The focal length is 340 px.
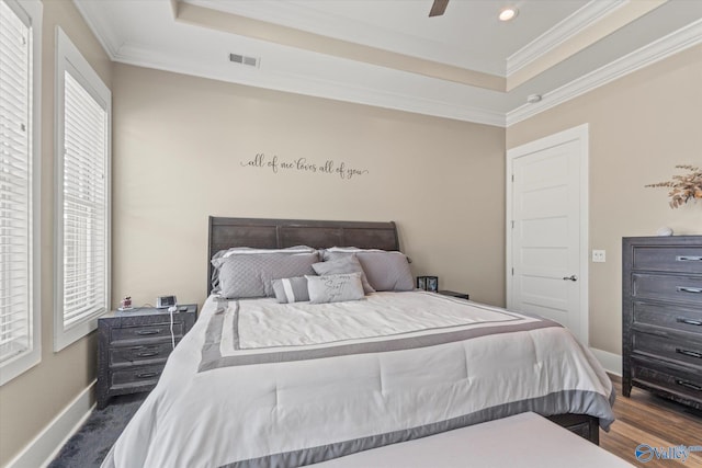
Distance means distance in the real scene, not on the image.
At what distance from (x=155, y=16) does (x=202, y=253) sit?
1.91 meters

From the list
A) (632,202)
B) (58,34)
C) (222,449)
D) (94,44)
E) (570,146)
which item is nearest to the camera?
(222,449)

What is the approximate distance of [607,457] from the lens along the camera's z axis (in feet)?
4.18

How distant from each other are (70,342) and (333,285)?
1712 millimetres

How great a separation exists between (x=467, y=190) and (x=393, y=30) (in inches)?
80.4

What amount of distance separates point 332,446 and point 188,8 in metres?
3.10

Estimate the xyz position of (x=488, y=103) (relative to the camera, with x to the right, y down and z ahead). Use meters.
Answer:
(1.63, -1.55, 4.03)

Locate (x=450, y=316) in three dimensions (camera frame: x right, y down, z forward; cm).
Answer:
(58, 48, 198)

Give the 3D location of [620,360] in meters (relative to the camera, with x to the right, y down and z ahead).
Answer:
(2.46, 1.15, 3.10)

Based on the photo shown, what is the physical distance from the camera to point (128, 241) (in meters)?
2.95

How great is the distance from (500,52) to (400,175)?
1569 millimetres

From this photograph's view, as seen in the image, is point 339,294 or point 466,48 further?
point 466,48

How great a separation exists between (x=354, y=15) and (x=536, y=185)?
2.72m

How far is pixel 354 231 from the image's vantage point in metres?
3.60

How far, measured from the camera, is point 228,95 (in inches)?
129

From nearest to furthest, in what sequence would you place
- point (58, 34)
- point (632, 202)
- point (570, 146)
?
point (58, 34) < point (632, 202) < point (570, 146)

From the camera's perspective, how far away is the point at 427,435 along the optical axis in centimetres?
138

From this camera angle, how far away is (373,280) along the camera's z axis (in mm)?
3055

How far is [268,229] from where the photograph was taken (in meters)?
3.30

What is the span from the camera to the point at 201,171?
3.17m

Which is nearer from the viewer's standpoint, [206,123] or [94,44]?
[94,44]

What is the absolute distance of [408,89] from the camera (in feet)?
12.1

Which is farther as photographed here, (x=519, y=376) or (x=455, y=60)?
(x=455, y=60)
